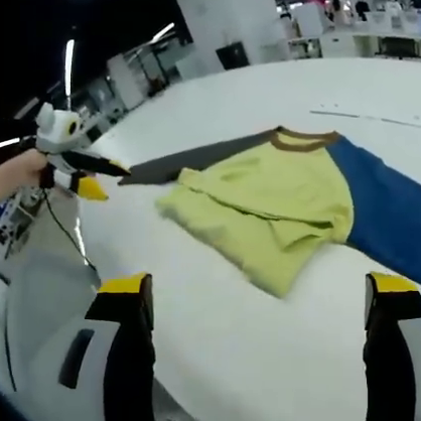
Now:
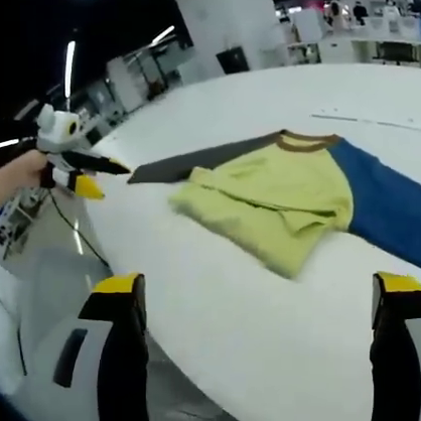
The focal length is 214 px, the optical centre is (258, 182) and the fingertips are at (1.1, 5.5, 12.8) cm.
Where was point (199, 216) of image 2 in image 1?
[185, 222]
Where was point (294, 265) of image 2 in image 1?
[284, 282]
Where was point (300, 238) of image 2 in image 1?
[292, 252]
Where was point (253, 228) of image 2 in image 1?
[240, 238]
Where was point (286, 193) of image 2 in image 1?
[279, 199]
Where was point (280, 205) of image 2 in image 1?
[271, 214]
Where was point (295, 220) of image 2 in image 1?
[287, 231]
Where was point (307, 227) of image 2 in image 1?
[300, 240]
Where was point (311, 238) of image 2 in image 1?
[305, 252]
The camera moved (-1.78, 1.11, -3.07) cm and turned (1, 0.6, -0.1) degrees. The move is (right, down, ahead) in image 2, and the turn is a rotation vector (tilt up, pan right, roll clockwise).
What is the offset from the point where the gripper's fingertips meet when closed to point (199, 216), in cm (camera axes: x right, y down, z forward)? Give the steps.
Match in image 1: (185, 222)
Lens distortion: too large to triangulate
Depth by eye ~ 33.9 cm
Right of the camera ~ -9.6 cm
Down from the camera ~ 5.5 cm
From the fingertips = (right, down, depth) - fingertips = (-9.6, 5.5, 33.9) - (1.1, 5.5, 12.8) = (-10.7, 0.0, 21.1) cm
Would the fingertips close on that exact spot? no
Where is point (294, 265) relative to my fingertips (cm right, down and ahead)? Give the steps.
Match in image 1: (284, 282)
Lens distortion: too large to triangulate
Depth by eye ~ 23.3 cm
Right of the camera ~ 4.2 cm
Down from the camera ~ 9.6 cm
From the fingertips = (right, down, depth) - fingertips = (4.2, 9.6, 23.3) - (1.1, 5.5, 12.8) = (3.1, 4.1, 10.5) cm
Would the fingertips close on that exact spot? no
